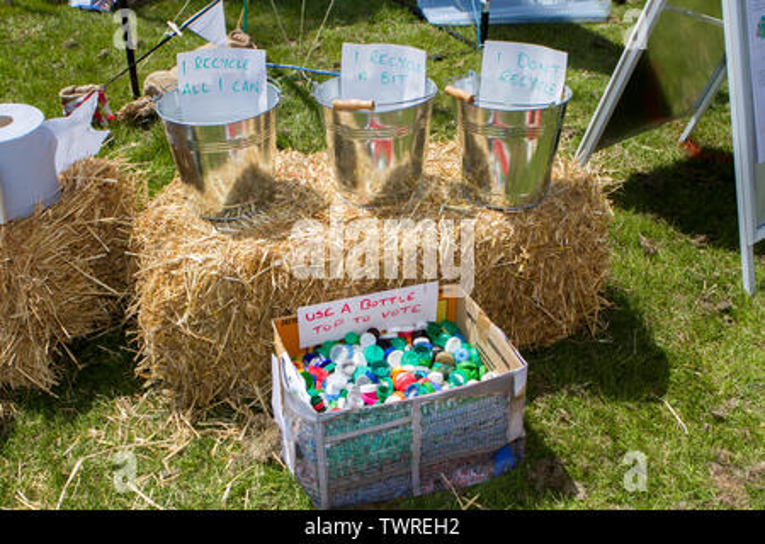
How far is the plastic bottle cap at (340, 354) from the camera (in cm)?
234.4
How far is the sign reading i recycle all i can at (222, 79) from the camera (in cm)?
238.1
